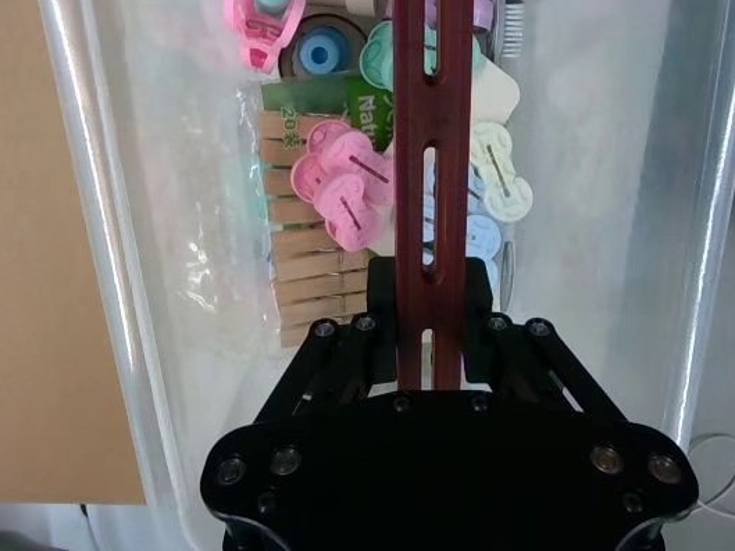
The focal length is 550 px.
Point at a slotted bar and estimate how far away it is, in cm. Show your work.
Pixel: (434, 93)
Opposite edges: (396, 137), (468, 137)
Apparent size = 468 − 396 = 72 px
Actual size ≈ 1.9 cm
Depth = focal length × actual size ÷ apparent size = 550 × 1.9 ÷ 72 = 14.5 cm
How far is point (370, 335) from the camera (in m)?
0.151
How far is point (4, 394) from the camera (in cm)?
40.8
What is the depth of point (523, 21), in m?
0.279
